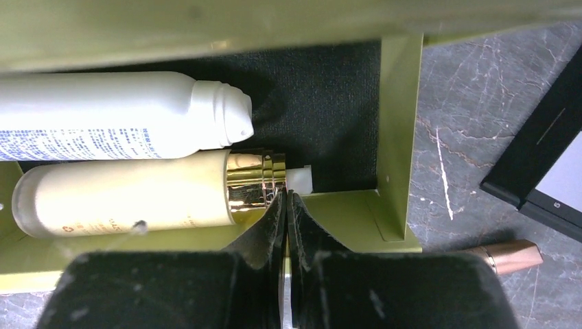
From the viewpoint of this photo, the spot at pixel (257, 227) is 9.7 centimetres away.
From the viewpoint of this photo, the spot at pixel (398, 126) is 14.4 centimetres away.
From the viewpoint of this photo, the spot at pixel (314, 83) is 16.9 centimetres away.
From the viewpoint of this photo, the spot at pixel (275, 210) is 11.5 centimetres away.
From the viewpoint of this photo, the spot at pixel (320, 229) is 9.5 centimetres away.
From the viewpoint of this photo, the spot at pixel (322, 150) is 18.3 centimetres away.
